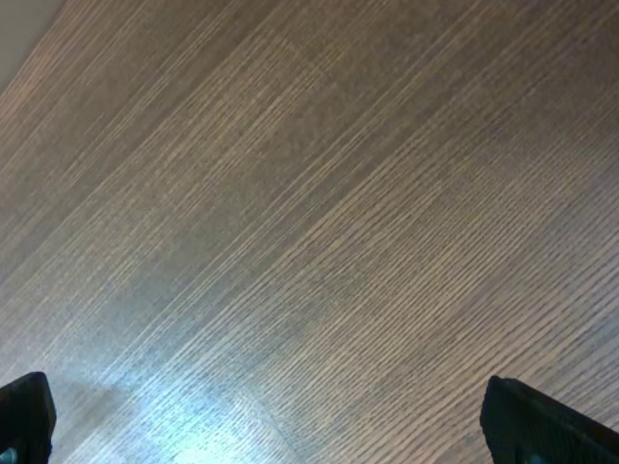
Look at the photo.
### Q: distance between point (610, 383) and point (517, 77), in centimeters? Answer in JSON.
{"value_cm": 16.3}

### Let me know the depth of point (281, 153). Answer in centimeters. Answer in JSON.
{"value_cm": 27.3}

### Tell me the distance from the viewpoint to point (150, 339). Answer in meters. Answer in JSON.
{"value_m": 0.287}

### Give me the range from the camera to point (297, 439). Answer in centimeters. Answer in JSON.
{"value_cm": 26.4}

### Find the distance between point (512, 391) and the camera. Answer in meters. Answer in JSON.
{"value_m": 0.088}

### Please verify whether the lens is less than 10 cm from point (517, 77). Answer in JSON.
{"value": false}

